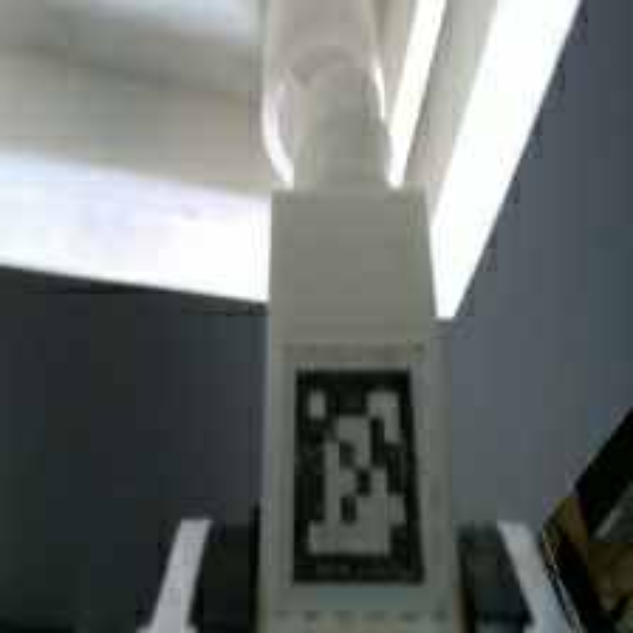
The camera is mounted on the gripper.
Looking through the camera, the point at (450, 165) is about 128 mm away.
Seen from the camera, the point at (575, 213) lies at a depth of 182 mm.
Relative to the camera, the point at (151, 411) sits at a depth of 228 mm.
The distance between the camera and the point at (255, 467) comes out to 259 mm.
